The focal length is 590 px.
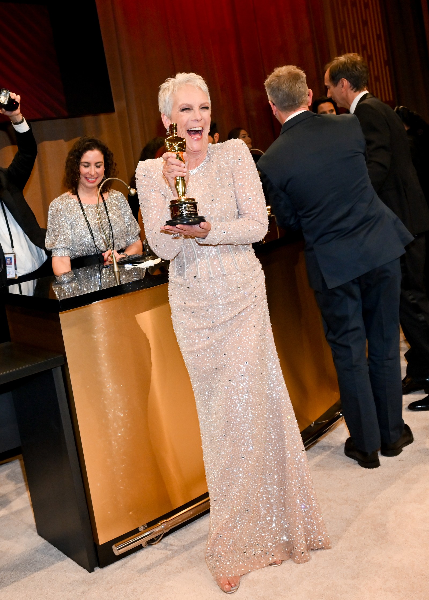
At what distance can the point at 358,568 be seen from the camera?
2193mm

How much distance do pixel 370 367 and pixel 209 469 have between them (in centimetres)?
116

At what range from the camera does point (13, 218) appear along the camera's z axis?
4.10 metres

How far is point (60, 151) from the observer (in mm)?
5855

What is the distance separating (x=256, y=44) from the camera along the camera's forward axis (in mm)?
7168

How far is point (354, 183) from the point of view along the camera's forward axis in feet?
8.88

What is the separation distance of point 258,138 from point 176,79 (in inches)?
214

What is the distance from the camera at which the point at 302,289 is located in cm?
341

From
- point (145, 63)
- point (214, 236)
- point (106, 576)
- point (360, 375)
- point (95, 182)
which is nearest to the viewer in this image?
point (214, 236)

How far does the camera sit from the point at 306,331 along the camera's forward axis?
342 cm

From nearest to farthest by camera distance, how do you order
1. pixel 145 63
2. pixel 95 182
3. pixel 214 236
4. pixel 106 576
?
pixel 214 236 → pixel 106 576 → pixel 95 182 → pixel 145 63

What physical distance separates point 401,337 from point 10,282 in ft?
10.1

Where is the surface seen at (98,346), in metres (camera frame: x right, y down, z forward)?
(-0.49, 0.20, 2.50)

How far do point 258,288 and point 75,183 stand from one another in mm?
2184

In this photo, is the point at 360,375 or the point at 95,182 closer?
the point at 360,375

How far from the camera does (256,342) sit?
2199 mm

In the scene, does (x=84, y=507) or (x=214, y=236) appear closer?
(x=214, y=236)

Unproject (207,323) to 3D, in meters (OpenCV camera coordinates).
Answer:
(-0.03, 0.09, 2.18)

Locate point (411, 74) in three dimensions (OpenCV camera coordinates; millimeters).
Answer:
(2502, -2871, 7488)

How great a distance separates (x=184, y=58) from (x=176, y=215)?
531cm

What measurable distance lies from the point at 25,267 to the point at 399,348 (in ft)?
8.55

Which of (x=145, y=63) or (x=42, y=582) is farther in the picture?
(x=145, y=63)

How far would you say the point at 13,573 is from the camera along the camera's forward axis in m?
2.60
